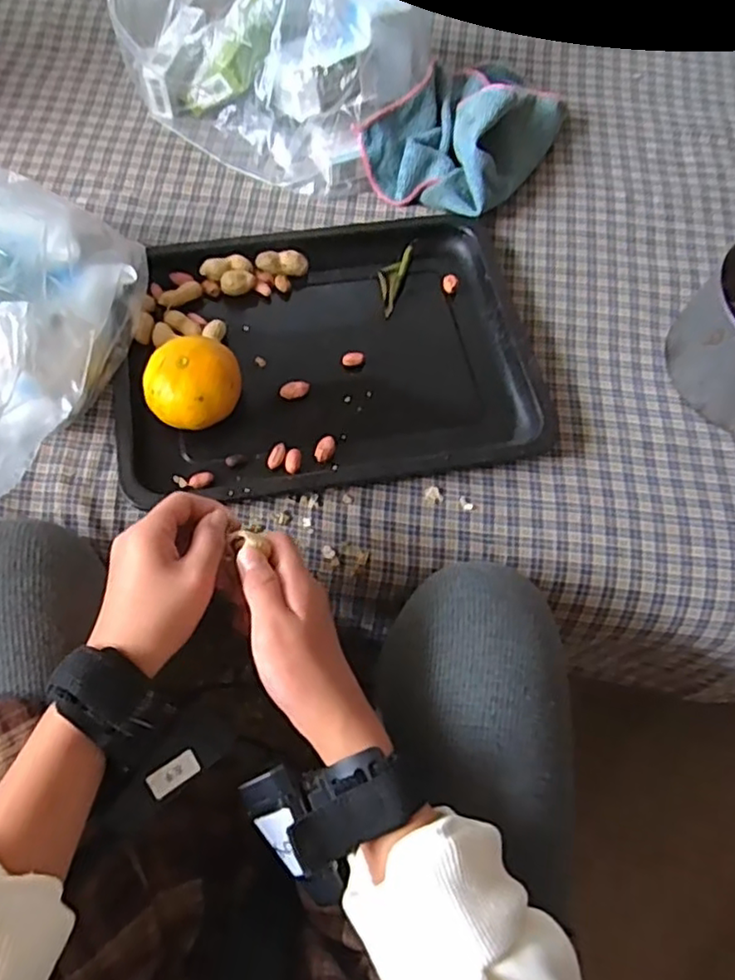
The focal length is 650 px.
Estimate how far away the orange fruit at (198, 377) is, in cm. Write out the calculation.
Endpoints: (142, 383), (242, 383)
Real size ≈ 6.9 cm
Apparent size = 242 - 142 = 100 px
Depth = focal length * real size / apparent size = 650 * 6.9 / 100 = 44.9 cm
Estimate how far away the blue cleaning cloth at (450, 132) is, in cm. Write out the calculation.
Endpoints: (359, 134), (558, 132)
Real size ≈ 17.0 cm
Apparent size = sqrt((558 - 359)^2 + (134 - 132)^2) = 199 px
Depth = focal length * real size / apparent size = 650 * 17.0 / 199 = 55.5 cm
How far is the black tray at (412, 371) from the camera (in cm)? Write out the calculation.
Endpoints: (112, 404), (536, 360)
Real size ≈ 31.9 cm
Apparent size = sqrt((536 - 112)^2 + (404 - 360)^2) = 426 px
Depth = focal length * real size / apparent size = 650 * 31.9 / 426 = 48.7 cm
